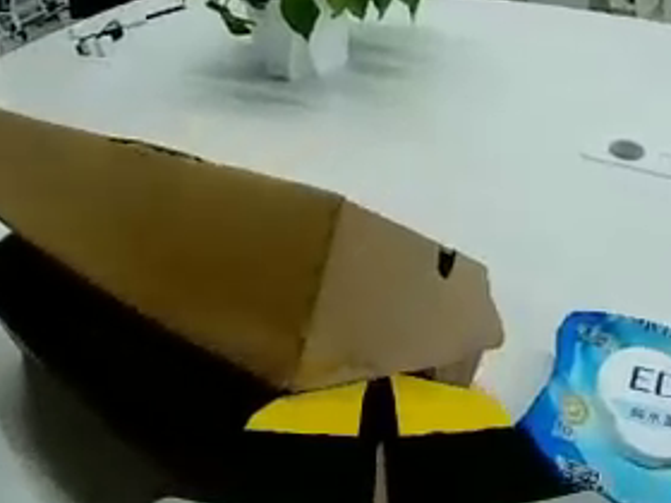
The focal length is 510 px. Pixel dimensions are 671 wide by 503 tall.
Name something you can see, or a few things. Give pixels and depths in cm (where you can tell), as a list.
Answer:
- lid (207, 235)
- table (569, 108): 53.3 cm

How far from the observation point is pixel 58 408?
0.30m

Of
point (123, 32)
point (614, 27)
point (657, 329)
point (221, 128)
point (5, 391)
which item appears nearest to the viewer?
point (657, 329)

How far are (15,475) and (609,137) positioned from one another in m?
0.60

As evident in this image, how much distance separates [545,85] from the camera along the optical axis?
23.20 inches

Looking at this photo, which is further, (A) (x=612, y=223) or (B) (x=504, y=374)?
(A) (x=612, y=223)

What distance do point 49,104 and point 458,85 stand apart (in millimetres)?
706

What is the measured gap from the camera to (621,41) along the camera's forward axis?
689mm

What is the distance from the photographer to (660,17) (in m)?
2.04

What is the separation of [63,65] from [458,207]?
1.00 m

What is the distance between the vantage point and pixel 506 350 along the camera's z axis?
301mm

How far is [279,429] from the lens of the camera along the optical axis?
0.09 meters

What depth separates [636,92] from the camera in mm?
544

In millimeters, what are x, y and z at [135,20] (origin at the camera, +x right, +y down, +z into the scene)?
(-581, -623, 1239)

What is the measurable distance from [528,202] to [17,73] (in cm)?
119.4

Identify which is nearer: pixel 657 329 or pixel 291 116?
pixel 657 329

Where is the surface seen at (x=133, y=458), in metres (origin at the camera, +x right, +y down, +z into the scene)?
(-0.121, 0.129, 0.270)

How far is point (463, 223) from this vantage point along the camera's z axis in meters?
0.40
